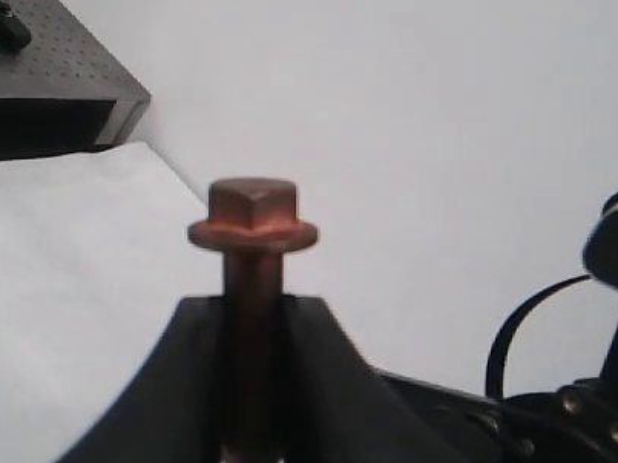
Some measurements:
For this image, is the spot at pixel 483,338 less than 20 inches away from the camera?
No
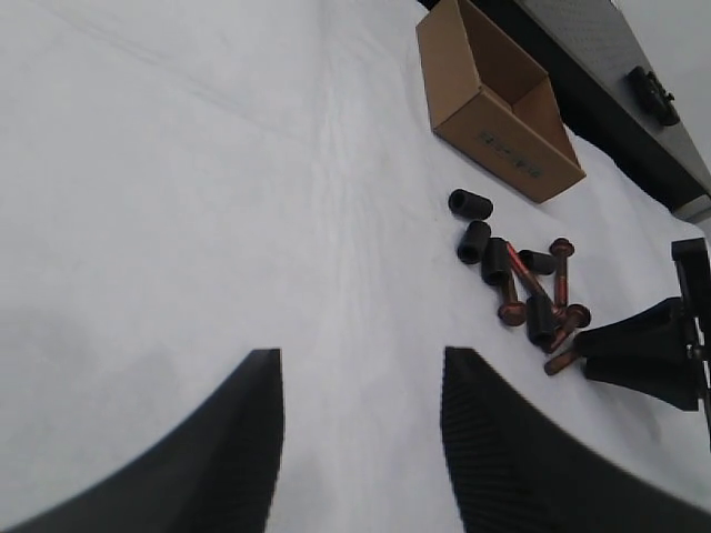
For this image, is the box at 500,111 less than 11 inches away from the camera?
No
